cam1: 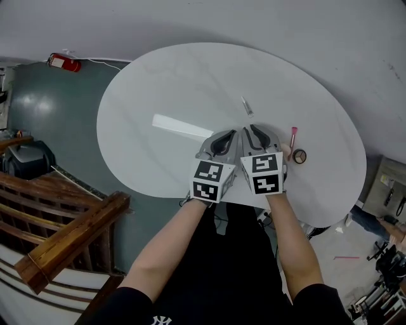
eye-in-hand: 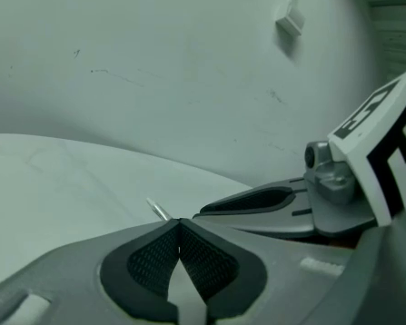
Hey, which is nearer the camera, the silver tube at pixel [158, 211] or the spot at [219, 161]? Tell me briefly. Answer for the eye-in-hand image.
Should be the silver tube at pixel [158, 211].

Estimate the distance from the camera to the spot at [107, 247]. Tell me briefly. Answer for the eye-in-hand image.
About 2.1 inches from the camera.

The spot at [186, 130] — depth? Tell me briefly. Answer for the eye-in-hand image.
Looks like 14.8 inches.

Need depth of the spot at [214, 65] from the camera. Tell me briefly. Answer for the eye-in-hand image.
It's roughly 12.4 inches from the lens.

